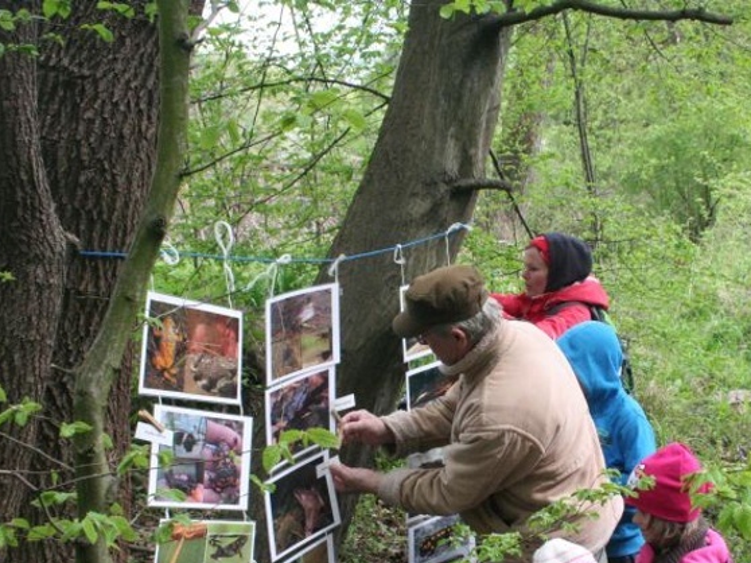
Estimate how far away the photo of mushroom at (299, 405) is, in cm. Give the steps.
Endpoints: (334, 367), (268, 444)
True size ≈ 34.9 cm
Size in pixels = √((334 − 268)² + (444 − 367)²) = 101 px
Focal length ≈ 1100 px
Depth = focal length × true size ÷ size in pixels = 1100 × 34.9 ÷ 101 = 380.1 cm
